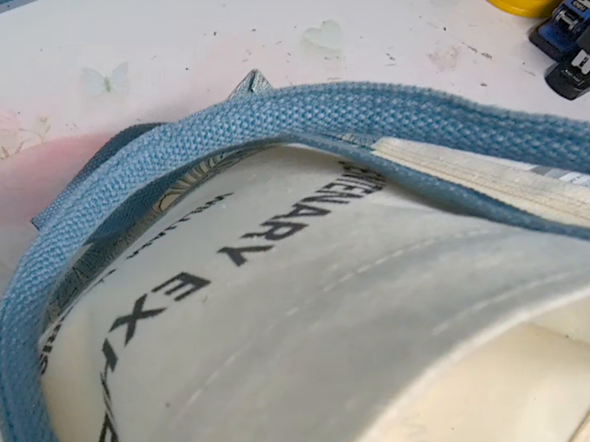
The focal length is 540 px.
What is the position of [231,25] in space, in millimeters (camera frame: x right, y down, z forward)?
(-64, -163, 530)

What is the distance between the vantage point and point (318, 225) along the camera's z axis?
139 millimetres

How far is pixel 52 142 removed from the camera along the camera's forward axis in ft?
1.399

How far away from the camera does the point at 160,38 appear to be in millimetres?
508

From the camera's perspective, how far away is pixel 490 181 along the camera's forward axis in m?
0.157

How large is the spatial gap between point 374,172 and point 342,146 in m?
0.011

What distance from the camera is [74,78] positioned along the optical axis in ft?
1.526

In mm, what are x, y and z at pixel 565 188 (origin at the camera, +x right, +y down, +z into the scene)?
(59, -5, 149)

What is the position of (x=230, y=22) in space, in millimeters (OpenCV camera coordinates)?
(-64, -166, 531)

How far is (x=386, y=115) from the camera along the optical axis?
0.175 m

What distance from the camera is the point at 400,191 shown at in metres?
0.157

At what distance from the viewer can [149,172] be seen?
17.4cm

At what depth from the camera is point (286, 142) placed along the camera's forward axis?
0.187 meters
